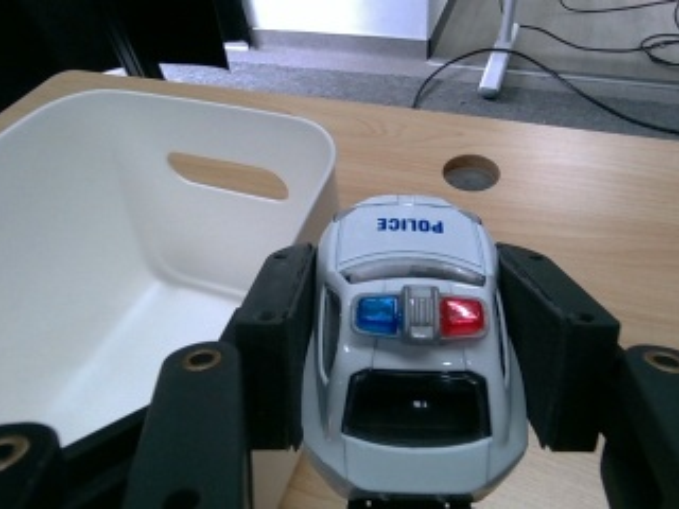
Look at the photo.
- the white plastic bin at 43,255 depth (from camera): 27.7 centimeters
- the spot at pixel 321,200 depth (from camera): 19.1 centimeters
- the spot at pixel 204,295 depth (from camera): 34.3 centimeters
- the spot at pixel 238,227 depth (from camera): 30.2 centimeters
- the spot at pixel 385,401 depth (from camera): 6.5 centimeters
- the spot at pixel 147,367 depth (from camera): 31.0 centimeters
